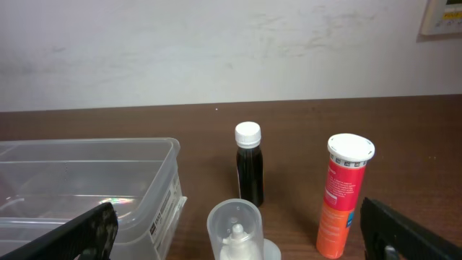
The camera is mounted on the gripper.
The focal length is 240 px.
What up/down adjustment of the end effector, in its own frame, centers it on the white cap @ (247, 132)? You'd move 43 millimeters down.
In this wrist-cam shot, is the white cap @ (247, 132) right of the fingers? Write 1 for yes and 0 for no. 1
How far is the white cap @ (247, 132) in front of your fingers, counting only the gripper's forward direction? Around 170 millimeters forward.
